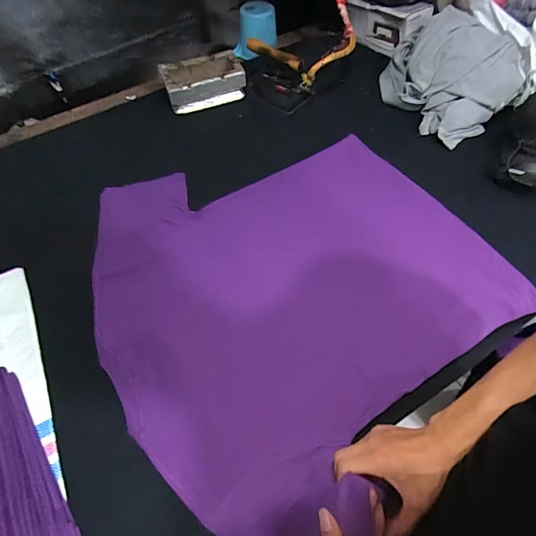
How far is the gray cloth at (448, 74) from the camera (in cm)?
90.4
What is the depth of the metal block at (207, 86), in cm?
101.7
